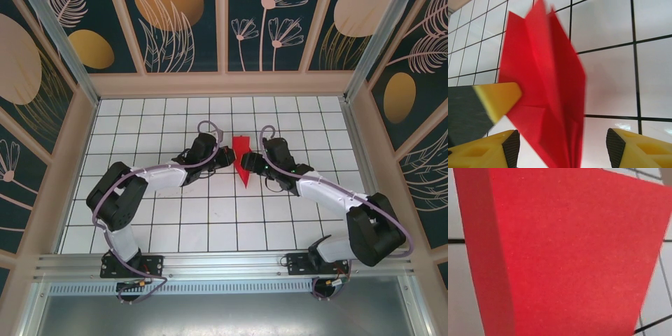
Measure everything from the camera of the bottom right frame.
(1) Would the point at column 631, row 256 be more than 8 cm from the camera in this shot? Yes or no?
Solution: yes
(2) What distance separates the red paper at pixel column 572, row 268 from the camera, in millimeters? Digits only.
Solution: 118
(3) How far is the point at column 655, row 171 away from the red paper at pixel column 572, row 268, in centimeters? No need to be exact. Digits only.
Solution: 49
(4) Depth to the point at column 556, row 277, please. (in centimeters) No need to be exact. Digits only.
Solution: 12
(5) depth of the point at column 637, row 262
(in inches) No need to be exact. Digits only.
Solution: 5
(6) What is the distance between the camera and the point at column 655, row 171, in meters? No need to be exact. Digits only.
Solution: 0.57
